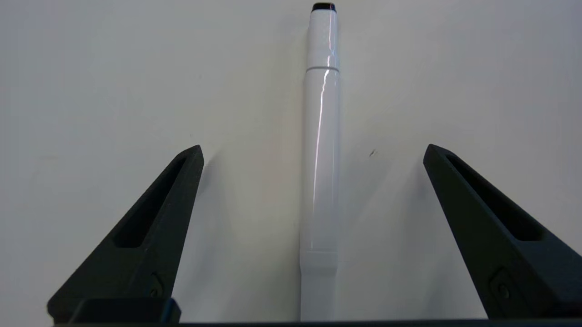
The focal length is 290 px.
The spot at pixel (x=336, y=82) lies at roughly 13.7 centimeters from the camera.
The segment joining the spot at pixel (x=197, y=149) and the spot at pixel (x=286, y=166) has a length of 4.3 centimeters.
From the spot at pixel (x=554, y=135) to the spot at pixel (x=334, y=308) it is 13.2 centimeters.
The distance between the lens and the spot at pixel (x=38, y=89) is 15.0 centimeters.
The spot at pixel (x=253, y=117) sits 14.5 centimeters from the camera.
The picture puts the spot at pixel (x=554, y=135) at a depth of 13.9 centimeters.
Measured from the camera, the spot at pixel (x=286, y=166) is 13.9 centimeters away.
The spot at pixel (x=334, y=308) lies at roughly 12.0 centimeters from the camera.
